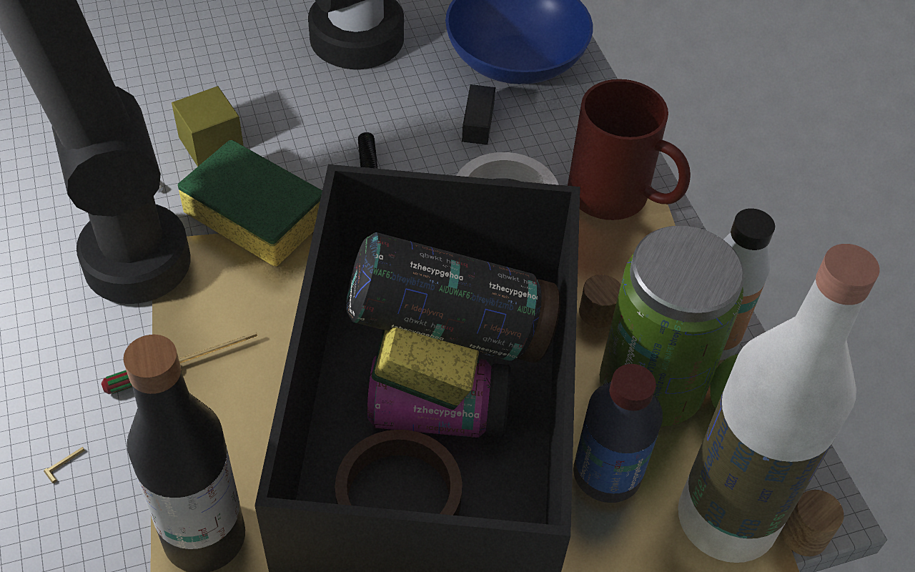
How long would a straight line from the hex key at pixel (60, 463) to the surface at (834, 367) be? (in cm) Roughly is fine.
56 cm.
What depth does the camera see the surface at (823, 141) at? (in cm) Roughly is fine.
228 cm.
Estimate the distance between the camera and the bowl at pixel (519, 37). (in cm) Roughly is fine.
120 cm.
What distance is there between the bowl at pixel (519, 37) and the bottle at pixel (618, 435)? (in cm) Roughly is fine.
54 cm.
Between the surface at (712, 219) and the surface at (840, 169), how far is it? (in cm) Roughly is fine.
30 cm.
